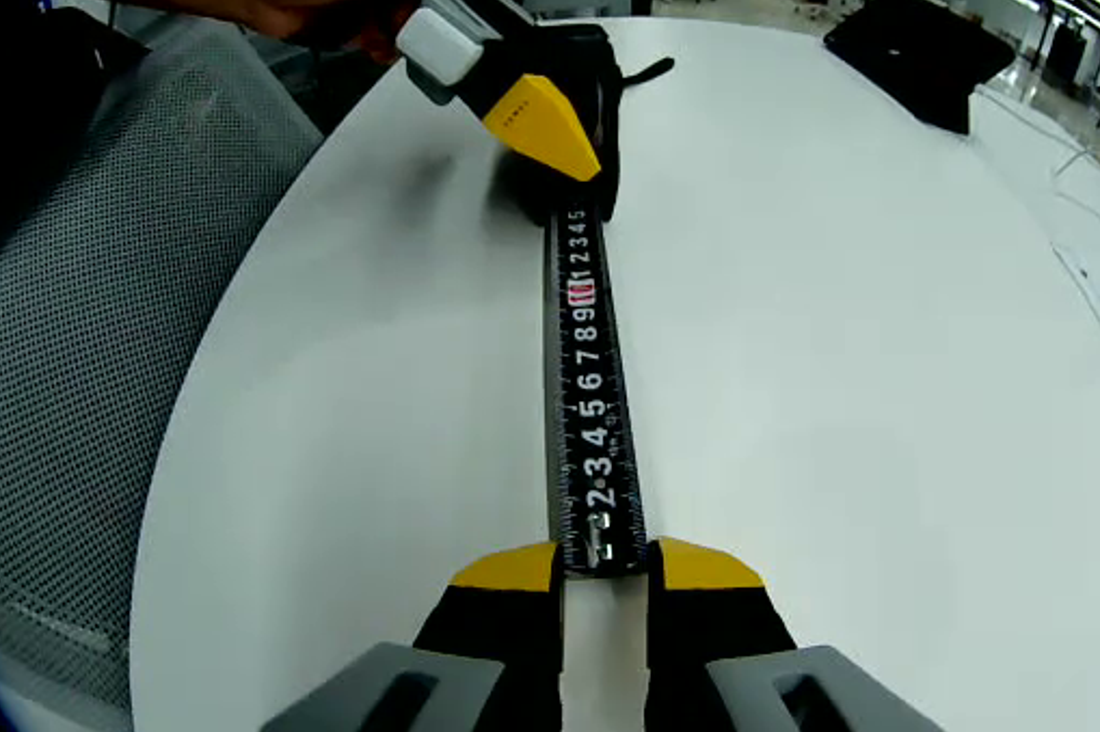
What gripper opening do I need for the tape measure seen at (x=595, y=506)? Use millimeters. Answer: Probably around 24 mm.
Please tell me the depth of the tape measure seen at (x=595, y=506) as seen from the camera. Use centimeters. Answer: Estimated at 11.7 cm.
